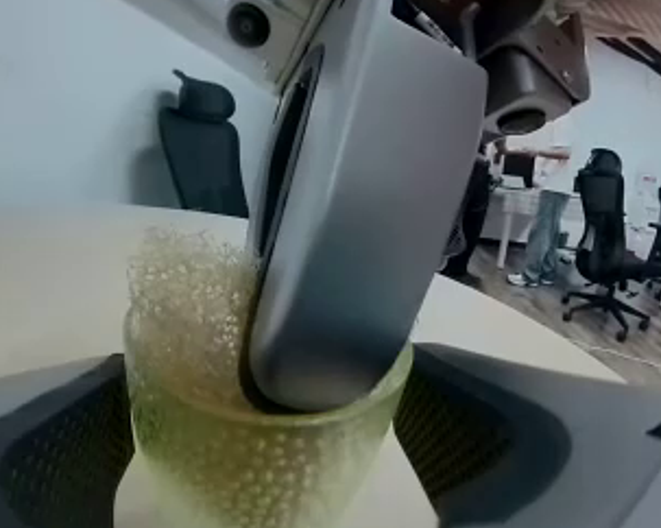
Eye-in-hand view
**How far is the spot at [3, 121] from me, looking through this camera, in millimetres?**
That's 426 millimetres.

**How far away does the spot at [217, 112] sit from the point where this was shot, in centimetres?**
Somewhere near 104.8 centimetres.

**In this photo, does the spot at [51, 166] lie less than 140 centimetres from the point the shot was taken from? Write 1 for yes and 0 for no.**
1

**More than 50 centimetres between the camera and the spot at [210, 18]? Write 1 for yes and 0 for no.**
1

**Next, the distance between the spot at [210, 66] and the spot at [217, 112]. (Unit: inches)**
Straight line: 13.0 inches.

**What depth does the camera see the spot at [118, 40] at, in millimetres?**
The camera is 658 millimetres from the spot at [118, 40].

